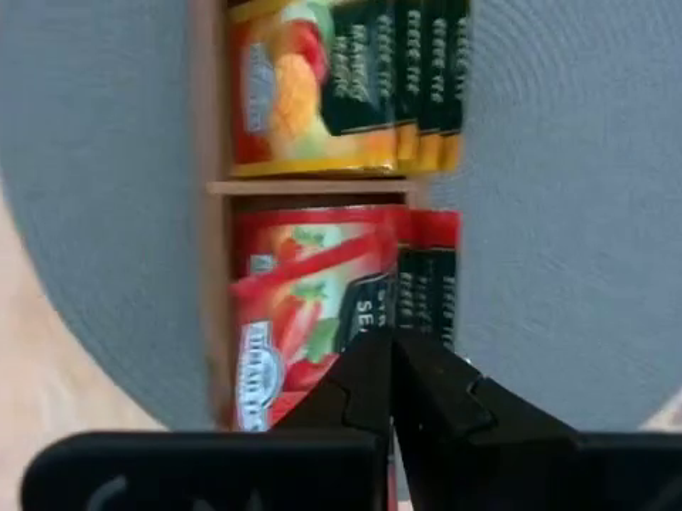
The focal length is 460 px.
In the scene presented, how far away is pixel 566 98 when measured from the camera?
214 millimetres

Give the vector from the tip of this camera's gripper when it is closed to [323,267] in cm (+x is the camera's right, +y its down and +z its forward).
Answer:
(-1.7, -1.5, 4.1)

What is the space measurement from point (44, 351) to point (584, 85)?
0.273m

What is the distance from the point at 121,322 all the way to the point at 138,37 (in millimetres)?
122

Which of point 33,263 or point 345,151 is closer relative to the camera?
point 345,151

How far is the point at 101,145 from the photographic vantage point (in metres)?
0.195

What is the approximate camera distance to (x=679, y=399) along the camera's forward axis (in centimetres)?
23.9

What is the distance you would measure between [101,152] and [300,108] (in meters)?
0.097

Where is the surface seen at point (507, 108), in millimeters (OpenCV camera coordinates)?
(77, -68, 212)

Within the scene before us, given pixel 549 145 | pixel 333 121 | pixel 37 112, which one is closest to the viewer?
pixel 333 121

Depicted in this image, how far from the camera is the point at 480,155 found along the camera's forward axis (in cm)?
21.3

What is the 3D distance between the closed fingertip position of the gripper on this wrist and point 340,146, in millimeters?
72

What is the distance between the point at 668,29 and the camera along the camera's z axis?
0.712 feet

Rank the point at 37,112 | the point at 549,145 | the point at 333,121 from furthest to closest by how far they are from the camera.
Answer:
the point at 549,145, the point at 37,112, the point at 333,121

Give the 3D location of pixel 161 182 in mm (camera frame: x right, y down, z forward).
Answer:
(-77, -32, 199)

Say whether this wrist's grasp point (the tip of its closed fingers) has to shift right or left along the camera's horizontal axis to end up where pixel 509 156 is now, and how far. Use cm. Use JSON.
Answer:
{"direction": "right", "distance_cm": 6.7}

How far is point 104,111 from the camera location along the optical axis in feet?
0.635

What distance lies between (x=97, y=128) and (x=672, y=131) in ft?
0.874

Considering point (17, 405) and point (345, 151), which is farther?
point (17, 405)

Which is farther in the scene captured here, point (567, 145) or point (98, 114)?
point (567, 145)

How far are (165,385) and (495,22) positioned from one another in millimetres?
222

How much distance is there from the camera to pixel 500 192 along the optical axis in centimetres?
21.5

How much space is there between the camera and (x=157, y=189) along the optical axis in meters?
0.199

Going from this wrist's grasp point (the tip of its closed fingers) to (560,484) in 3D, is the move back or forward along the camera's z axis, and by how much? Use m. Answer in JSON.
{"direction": "back", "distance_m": 0.071}

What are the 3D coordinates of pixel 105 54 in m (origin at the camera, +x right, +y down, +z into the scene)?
(-0.098, -0.084, 0.191)

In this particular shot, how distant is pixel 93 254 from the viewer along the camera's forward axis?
198 mm
